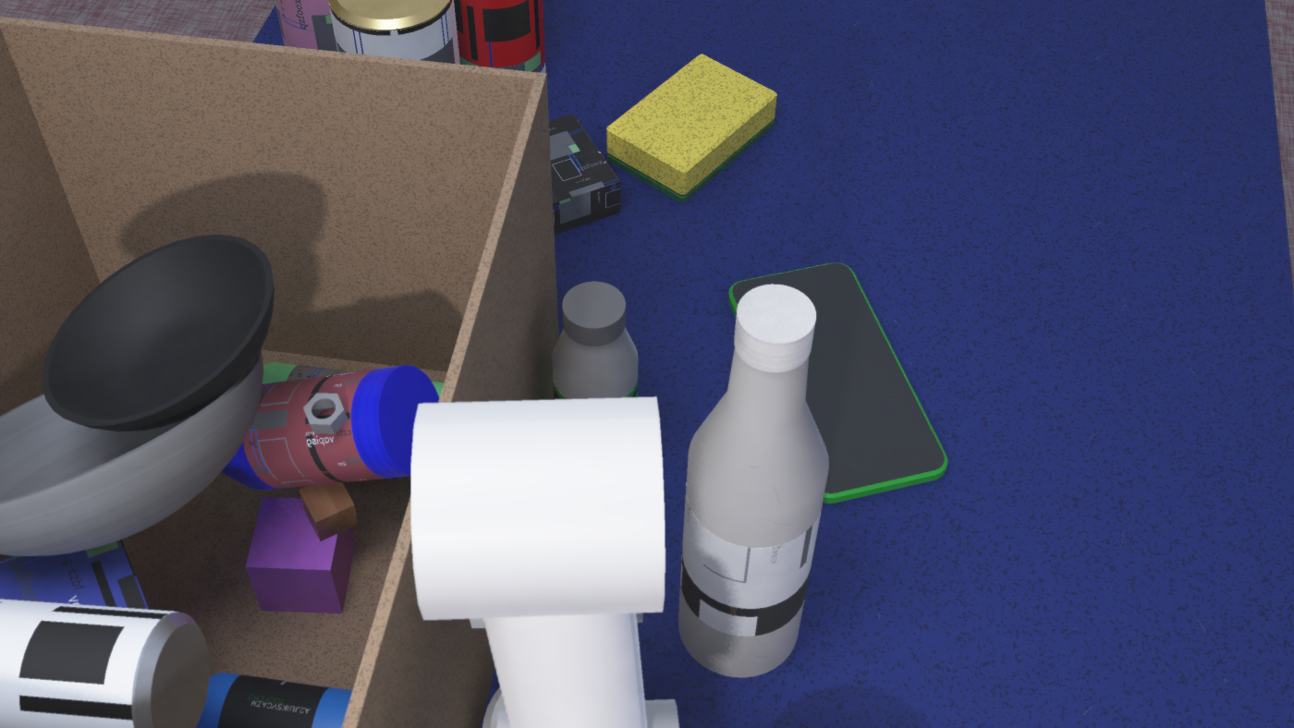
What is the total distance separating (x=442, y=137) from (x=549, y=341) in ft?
0.421

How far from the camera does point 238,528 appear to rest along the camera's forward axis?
766 mm

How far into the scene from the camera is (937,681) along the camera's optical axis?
28.33 inches

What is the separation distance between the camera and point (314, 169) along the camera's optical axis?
0.727 metres

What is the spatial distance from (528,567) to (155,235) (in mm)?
485

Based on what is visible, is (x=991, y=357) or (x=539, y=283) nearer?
(x=539, y=283)

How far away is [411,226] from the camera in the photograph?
0.749 m

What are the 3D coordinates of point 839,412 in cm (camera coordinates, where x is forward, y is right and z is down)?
(81.4, 10.6, 2.7)

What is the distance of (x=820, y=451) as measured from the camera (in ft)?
2.030

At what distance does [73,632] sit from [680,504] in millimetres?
333

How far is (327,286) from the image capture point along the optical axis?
793 millimetres

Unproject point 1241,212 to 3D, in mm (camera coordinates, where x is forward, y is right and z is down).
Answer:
(932, 373, -95)

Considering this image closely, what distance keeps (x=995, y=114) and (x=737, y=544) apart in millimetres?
474

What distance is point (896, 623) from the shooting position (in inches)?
29.12

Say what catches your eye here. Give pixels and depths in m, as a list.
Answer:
- bowl [162,335]: 0.654 m
- nut [322,405]: 0.661 m

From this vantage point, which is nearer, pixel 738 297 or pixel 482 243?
pixel 482 243

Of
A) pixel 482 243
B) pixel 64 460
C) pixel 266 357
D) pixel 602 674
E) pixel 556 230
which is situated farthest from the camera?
pixel 556 230

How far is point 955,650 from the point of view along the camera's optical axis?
28.75 inches
